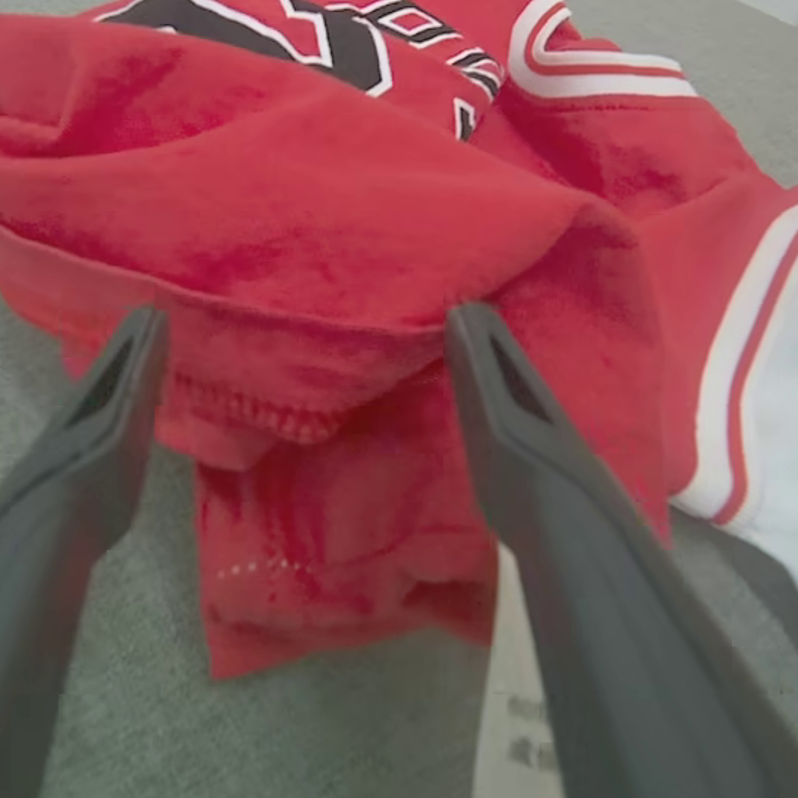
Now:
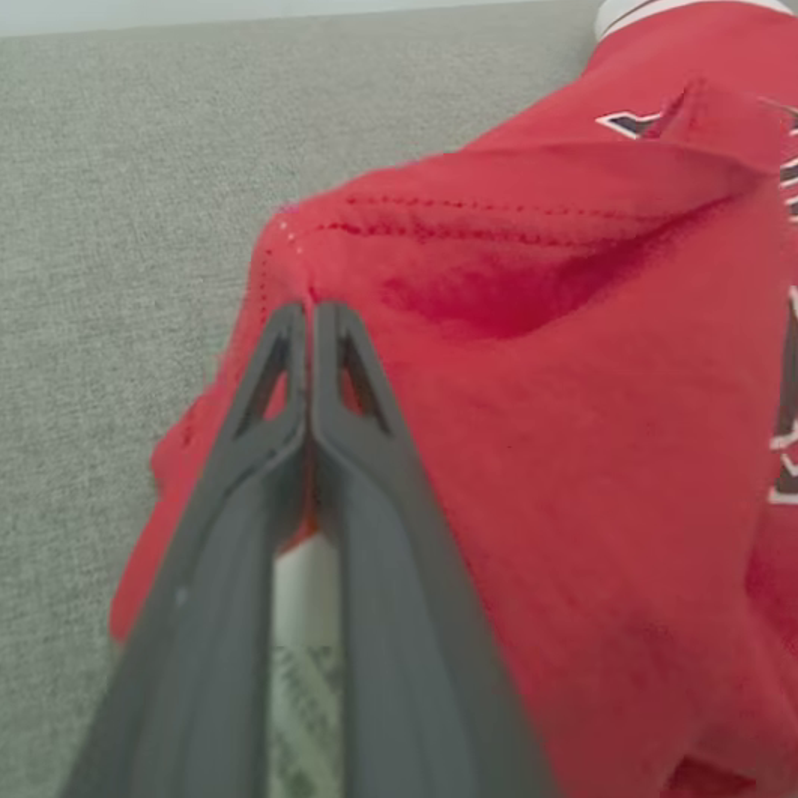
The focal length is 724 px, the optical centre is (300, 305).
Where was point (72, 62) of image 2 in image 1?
out of view
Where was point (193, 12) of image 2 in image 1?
out of view
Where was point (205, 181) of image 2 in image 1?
out of view
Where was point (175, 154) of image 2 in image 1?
out of view
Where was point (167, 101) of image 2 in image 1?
out of view
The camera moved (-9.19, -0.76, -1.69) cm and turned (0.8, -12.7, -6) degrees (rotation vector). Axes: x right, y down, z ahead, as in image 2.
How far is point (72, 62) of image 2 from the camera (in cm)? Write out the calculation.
Same point in image 1: out of view, so can't triangulate
Depth ≈ 29.9 cm
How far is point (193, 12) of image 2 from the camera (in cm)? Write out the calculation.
Same point in image 1: out of view, so can't triangulate
Depth ≈ 51.1 cm
